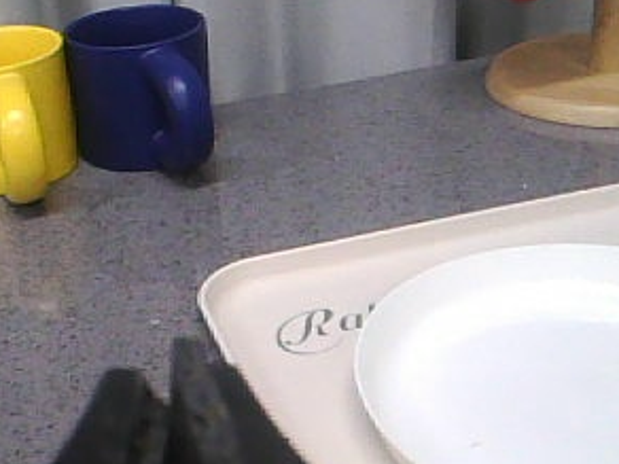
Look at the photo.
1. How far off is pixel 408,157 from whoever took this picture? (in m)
0.628
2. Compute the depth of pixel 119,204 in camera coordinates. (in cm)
59.2
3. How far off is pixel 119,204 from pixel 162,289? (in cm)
10.1
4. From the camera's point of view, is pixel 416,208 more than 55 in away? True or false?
False
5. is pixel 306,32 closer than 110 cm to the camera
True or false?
True
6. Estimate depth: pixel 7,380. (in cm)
44.5
